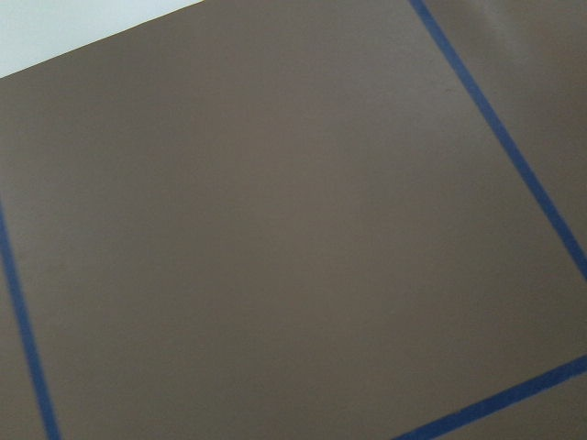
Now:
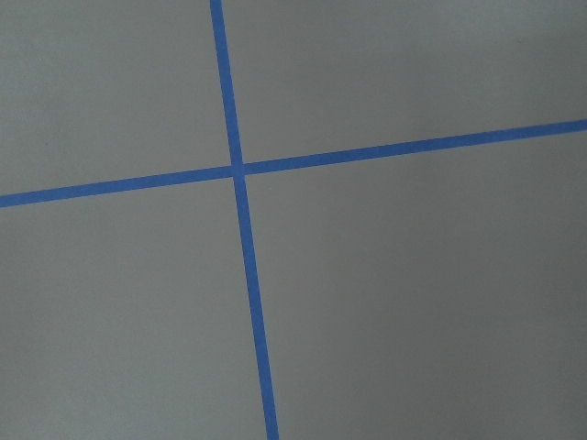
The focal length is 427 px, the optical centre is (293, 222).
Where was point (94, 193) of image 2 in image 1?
out of view
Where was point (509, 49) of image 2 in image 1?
[387, 326]
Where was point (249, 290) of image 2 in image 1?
out of view
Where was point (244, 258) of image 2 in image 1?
out of view
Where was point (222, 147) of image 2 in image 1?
out of view
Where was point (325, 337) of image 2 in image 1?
out of view
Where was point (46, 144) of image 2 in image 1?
out of view
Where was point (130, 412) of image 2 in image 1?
out of view
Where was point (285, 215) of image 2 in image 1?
out of view
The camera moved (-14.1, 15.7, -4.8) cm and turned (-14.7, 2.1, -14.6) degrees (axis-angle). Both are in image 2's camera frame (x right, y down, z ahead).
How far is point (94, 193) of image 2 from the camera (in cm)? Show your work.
In image 1: out of view, so can't triangulate
Estimated depth ≈ 36.2 cm
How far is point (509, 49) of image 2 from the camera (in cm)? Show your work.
In image 1: (387, 326)
Lens distortion: small
Without the rotation = (387, 326) rotated by (14.7, -2.1, 14.6) degrees = (353, 233)
Shift in y = 233 - 49 = 184 px
Pixels from centre = 233 - 222 = 11 px
Depth = (focal length × move down - pixels from centre × move ahead) / shift = (427 × 15.7 - 11 × (-4.8)) / 184 = (6703.9 - (-52.8)) / 184 = 6756.7 / 184 = 36.7 cm
